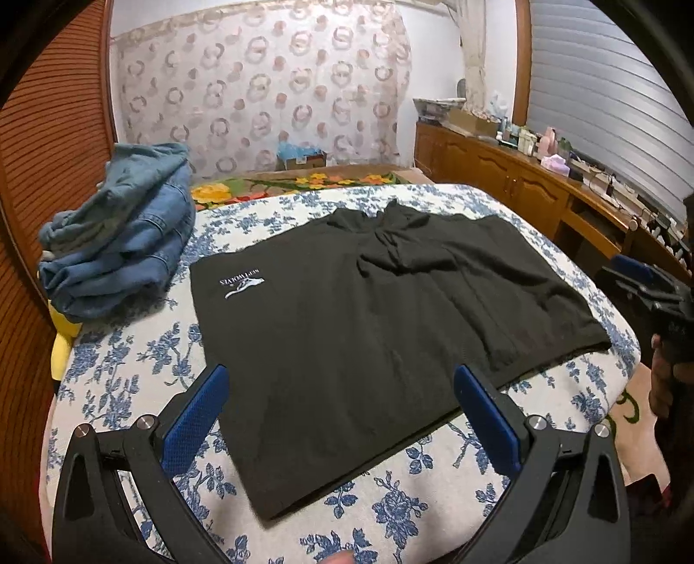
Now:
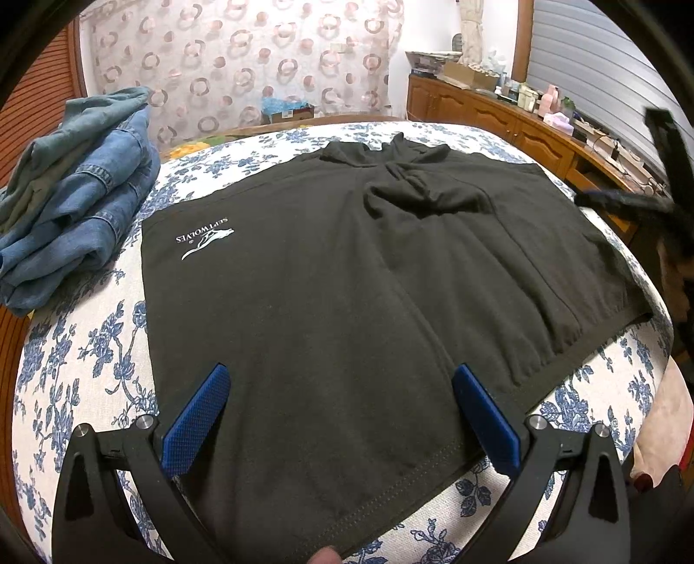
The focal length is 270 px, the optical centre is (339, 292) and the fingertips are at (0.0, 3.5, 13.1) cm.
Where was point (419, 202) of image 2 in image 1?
[395, 268]
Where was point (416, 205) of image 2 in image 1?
[394, 269]
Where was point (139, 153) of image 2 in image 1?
[184, 206]
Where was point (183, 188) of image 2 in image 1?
[219, 239]
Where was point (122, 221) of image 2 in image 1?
[173, 261]
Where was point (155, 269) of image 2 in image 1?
[204, 302]
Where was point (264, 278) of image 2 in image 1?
[287, 315]
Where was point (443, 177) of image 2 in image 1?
[418, 246]
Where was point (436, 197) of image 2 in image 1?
[409, 263]
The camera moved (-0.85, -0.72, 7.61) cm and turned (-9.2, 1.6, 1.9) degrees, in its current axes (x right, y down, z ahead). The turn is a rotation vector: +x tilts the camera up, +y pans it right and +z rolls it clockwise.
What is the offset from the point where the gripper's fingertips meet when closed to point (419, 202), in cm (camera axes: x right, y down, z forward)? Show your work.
Match in image 1: (395, 268)
Lens distortion: too large to triangulate
Depth by eye ≈ 17.8 cm
Right of the camera ≈ 5.7 cm
Down from the camera ≈ -6.4 cm
From the fingertips = (right, down, depth) - fingertips = (5.7, -6.4, 17.8) - (0.0, 3.5, 13.1) = (5.7, -9.9, 4.7) cm
Would the fingertips close on that exact spot? no
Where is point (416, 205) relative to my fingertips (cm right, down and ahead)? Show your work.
Match in image 1: (394, 269)
Lens distortion: too large to triangulate
Depth by eye ≈ 17.9 cm
Right of the camera ≈ 5.4 cm
Down from the camera ≈ -6.2 cm
From the fingertips = (right, down, depth) - fingertips = (5.4, -6.2, 17.9) - (0.0, 3.5, 13.1) = (5.4, -9.7, 4.8) cm
Would the fingertips close on that exact spot? no
